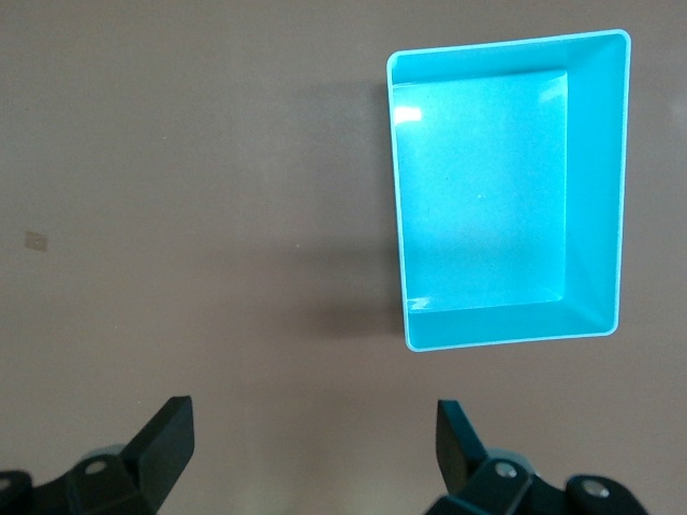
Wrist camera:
**Planning a pinch grasp on the blue box at x=509, y=131: how wide is it? Measure in meters.**
0.248

**Please tell me the depth of the blue box at x=509, y=131 as seen from the camera. Measure in meters.**
0.516

